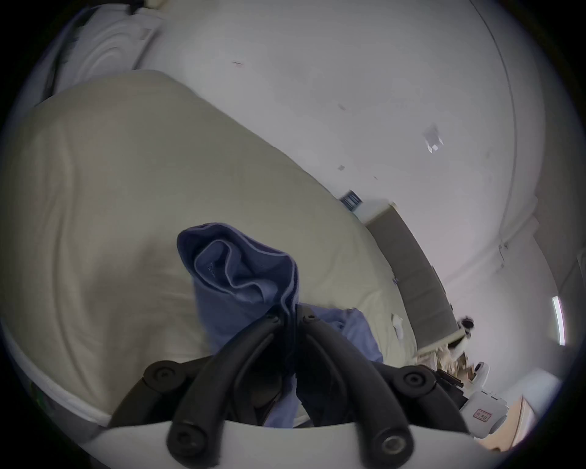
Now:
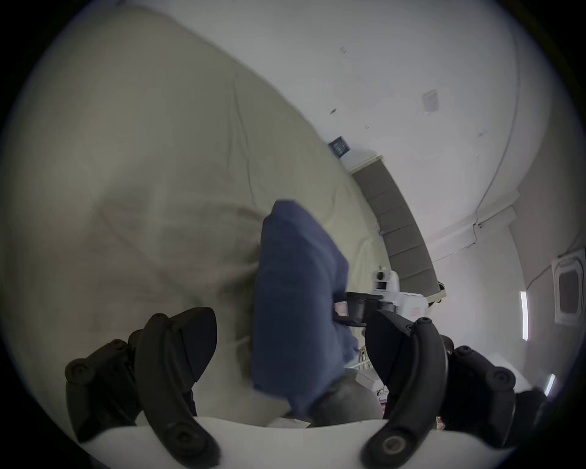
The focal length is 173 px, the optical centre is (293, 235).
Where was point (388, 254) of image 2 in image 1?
[403, 301]
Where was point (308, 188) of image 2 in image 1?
[303, 257]
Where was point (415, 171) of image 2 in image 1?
[429, 210]
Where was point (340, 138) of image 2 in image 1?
[350, 192]
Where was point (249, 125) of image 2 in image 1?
[252, 213]
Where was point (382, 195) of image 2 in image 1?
[396, 243]
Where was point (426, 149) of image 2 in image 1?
[436, 186]
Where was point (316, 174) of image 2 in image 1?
[316, 240]
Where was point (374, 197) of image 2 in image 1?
[388, 245]
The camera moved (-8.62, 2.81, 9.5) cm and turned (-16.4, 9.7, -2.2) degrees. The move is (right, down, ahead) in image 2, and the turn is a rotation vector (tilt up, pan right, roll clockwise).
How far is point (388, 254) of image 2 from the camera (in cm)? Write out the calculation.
Same point in image 1: (403, 301)
Lens distortion: too large to triangulate
Estimated depth ~ 102.5 cm
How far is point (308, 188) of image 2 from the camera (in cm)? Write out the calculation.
Same point in image 1: (303, 257)
Lens distortion: small
With the camera's turn undone = (303, 257) rotated by (16.4, -9.7, 2.2) degrees = (274, 207)
Disparity in x = 274 - 308 = -34 px
Pixels from centre = 274 - 293 = -19 px
Depth = (focal length * move right - pixels from centre * move ahead) / disparity = (173 * (-8.62) - (-19) * 9.5) / (-34) = (-1491.26 - (-180.5)) / (-34) = -1310.76 / (-34) = 38.6 cm
